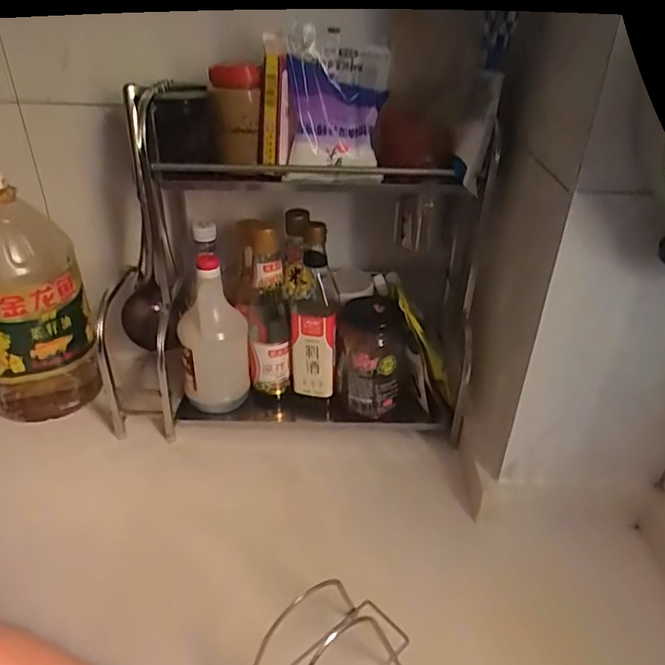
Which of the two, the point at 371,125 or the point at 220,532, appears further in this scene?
the point at 220,532

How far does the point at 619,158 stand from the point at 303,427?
500 millimetres

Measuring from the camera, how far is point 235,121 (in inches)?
22.75

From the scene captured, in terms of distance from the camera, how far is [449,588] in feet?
2.066

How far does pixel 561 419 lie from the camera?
58.6cm

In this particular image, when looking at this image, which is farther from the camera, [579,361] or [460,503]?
[460,503]

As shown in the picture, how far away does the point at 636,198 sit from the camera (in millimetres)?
445

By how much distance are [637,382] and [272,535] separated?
45.5 cm

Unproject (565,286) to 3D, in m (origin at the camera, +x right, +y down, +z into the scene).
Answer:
(0.209, -0.041, 0.491)

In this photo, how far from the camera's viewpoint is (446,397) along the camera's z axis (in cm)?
72.8

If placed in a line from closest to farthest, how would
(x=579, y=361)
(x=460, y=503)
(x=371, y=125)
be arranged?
(x=579, y=361), (x=371, y=125), (x=460, y=503)

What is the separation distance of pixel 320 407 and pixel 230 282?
8.88 inches

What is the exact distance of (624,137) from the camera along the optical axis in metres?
0.418

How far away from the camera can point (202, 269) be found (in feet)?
2.187

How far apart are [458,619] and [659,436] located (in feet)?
0.991

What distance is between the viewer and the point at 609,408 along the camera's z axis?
0.576 m

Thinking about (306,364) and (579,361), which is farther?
(306,364)

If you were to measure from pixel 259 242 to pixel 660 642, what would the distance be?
0.629 m

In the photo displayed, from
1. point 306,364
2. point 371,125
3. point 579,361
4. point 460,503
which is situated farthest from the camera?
point 306,364

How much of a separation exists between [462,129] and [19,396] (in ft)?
2.168

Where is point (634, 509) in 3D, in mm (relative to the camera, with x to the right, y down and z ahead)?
(351, 206, 636)

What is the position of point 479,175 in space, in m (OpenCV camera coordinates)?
(0.161, -0.172, 0.598)

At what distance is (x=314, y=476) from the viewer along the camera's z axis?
28.31 inches
